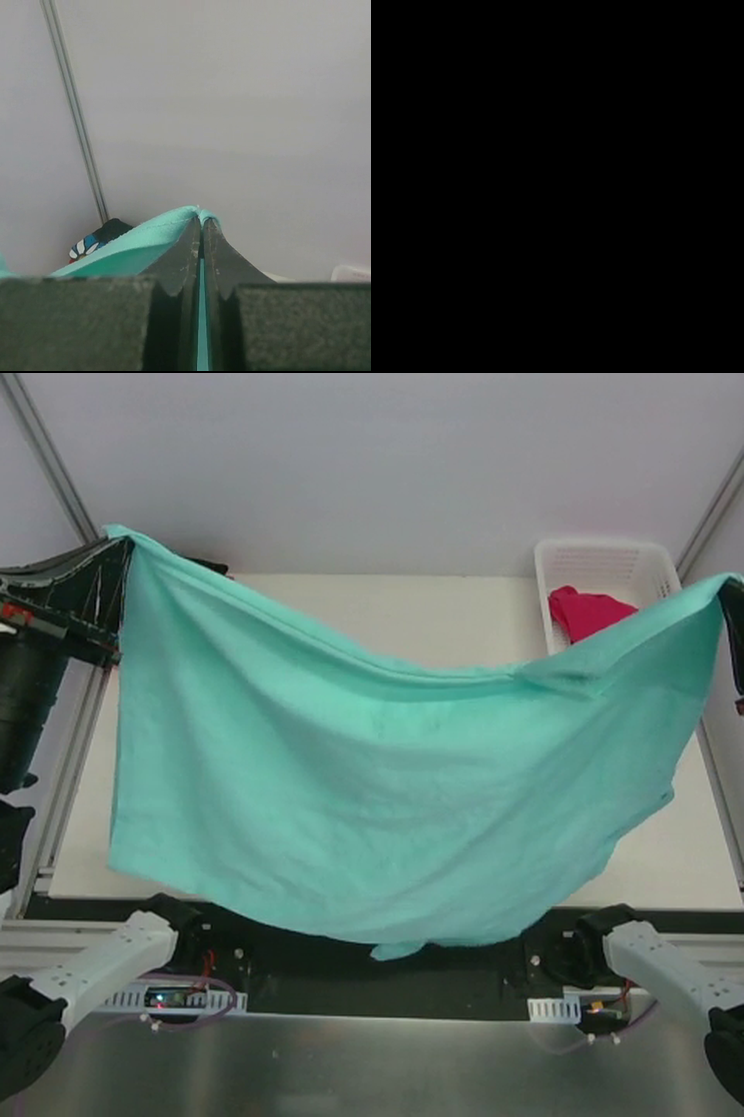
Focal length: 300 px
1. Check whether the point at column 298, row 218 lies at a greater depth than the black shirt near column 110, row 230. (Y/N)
N
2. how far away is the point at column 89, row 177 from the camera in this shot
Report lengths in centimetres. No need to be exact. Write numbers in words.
one hundred eighteen centimetres
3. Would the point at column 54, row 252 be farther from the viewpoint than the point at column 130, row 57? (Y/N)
Y
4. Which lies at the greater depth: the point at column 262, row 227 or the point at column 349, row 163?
the point at column 262, row 227
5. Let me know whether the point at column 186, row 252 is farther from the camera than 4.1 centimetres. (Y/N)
Y
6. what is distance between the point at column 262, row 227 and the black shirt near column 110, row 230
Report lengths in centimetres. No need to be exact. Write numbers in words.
fifty-eight centimetres
